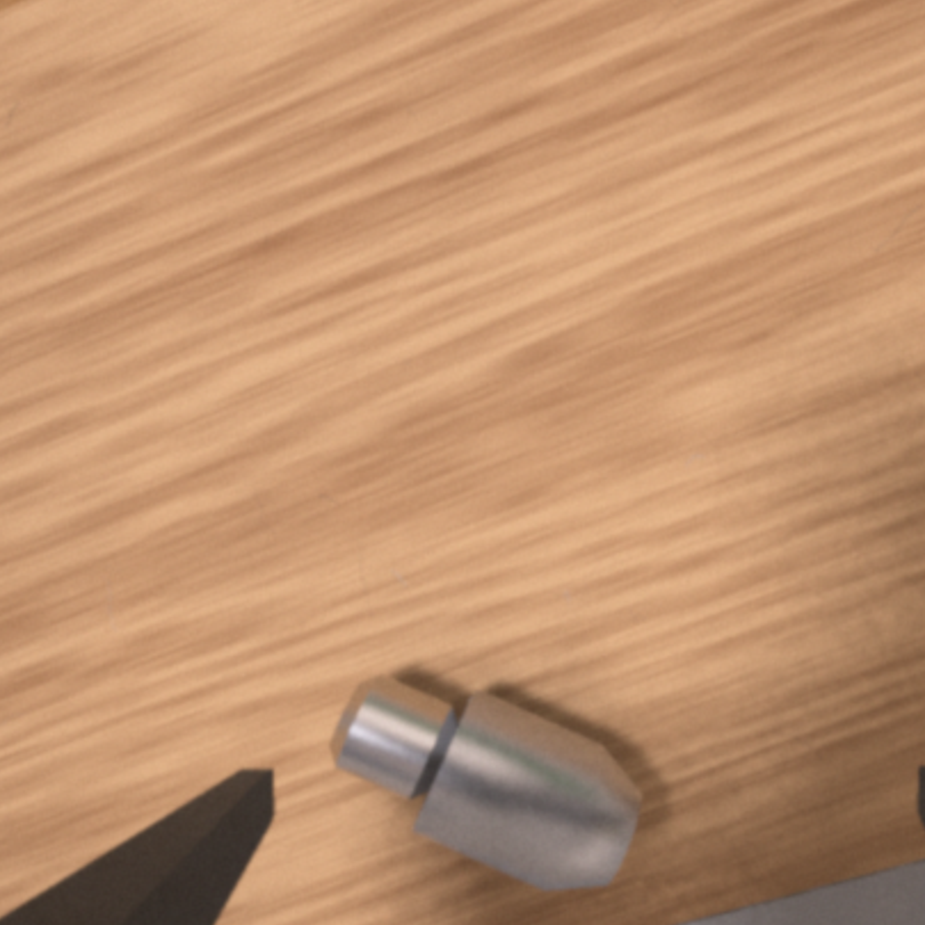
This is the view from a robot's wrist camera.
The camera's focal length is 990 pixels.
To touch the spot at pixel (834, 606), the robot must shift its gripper 3.3 centimeters right, 1.6 centimeters up and 2.2 centimeters forward.
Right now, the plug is 1.3 centimeters from the gripper tips.
